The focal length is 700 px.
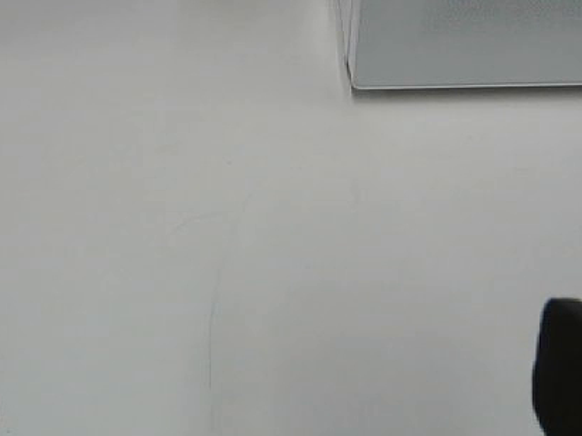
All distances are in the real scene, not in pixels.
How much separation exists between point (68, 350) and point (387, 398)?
7.26 inches

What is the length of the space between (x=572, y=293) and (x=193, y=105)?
0.302m

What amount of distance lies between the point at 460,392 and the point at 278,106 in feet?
0.847

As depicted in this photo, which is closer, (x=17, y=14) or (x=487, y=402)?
(x=487, y=402)

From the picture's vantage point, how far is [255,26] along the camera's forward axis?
60.9cm

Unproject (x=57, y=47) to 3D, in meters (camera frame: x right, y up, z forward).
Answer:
(-0.201, 0.147, 0.594)

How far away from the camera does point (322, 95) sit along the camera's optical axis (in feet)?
1.800

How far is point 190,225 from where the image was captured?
1.528 ft

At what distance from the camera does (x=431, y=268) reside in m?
0.442

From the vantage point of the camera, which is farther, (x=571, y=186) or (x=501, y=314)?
(x=571, y=186)

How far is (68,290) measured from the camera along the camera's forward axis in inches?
17.06

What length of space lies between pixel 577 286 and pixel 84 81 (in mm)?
397

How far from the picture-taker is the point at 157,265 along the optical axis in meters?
0.445

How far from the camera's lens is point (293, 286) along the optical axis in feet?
1.422

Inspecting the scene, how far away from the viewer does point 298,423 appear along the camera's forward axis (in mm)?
377

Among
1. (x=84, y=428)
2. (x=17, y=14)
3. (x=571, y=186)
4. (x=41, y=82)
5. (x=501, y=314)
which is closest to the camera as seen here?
(x=84, y=428)

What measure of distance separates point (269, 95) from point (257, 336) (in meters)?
0.216

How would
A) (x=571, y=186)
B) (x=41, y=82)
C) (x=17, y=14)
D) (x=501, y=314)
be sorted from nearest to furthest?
(x=501, y=314) < (x=571, y=186) < (x=41, y=82) < (x=17, y=14)

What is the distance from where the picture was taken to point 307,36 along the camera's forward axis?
59.9 centimetres

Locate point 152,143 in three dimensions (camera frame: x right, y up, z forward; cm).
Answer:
(-10.4, 5.6, 51.7)

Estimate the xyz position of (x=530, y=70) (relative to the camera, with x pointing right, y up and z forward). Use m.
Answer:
(0.176, 0.109, 0.522)

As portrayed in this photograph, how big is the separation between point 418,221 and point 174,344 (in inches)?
7.01

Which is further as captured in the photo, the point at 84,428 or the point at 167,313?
the point at 167,313
